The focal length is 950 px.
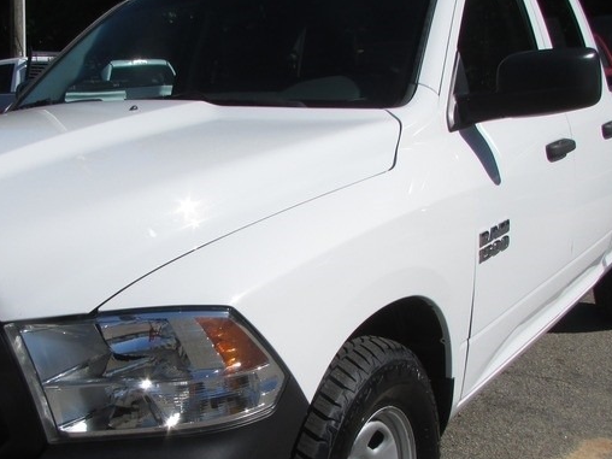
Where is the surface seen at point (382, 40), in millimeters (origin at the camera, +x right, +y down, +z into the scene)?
(241, -601, 3103)

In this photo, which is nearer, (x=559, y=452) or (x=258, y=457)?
(x=258, y=457)

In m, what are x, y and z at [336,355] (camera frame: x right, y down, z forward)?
(0.07, 0.30, 2.20)

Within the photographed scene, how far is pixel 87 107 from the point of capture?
316 centimetres

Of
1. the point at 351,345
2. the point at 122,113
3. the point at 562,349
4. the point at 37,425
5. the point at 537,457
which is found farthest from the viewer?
the point at 562,349

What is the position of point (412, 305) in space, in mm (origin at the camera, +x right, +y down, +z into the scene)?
(289, 209, 2597)

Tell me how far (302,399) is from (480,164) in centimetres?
123

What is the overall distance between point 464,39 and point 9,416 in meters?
2.13

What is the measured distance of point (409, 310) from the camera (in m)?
2.62

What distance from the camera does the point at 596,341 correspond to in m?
5.16

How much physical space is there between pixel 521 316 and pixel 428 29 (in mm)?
1069

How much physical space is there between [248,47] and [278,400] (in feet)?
5.65

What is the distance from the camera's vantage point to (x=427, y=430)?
257 centimetres

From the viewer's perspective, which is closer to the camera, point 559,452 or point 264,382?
point 264,382

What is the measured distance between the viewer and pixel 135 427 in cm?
175

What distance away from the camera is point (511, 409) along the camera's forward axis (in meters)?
4.21

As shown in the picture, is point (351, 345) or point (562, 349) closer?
point (351, 345)

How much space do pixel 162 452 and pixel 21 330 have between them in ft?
1.14

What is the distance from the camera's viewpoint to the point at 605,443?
381 cm

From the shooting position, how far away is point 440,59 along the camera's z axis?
9.75 feet

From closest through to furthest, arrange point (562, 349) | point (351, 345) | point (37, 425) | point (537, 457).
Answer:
point (37, 425) → point (351, 345) → point (537, 457) → point (562, 349)

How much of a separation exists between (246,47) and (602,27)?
475 inches

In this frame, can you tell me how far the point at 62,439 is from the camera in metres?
1.72
